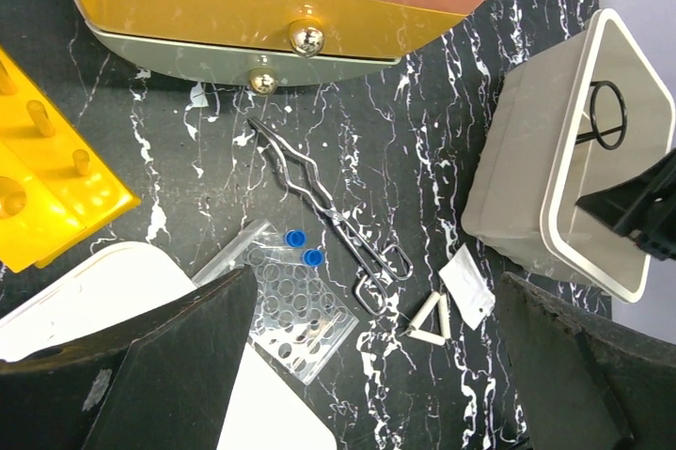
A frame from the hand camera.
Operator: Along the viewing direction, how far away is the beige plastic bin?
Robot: 42.9 centimetres.
